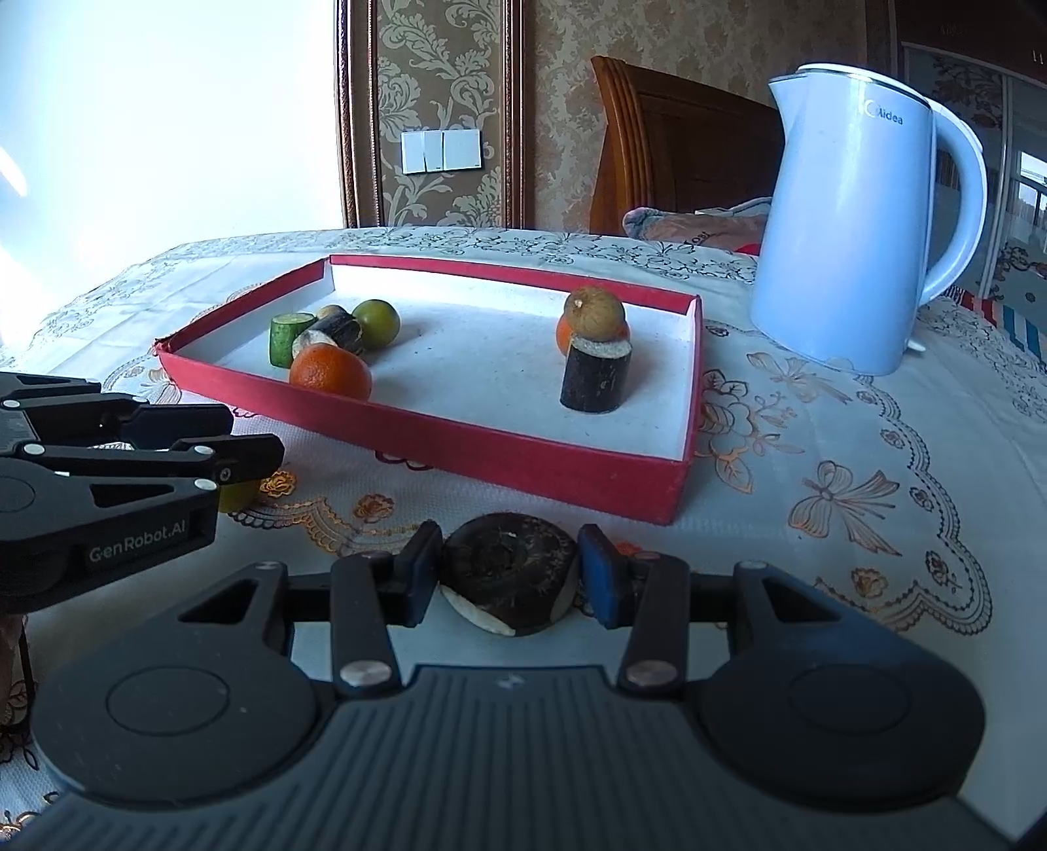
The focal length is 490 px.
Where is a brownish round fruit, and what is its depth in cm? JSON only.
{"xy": [594, 311], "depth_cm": 22.6}
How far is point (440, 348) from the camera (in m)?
0.310
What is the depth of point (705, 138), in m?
1.147
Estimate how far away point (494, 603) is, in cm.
11.7
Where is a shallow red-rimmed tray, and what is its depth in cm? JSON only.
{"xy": [466, 385], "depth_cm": 27.2}
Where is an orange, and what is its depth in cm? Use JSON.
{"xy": [325, 367], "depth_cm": 22.3}
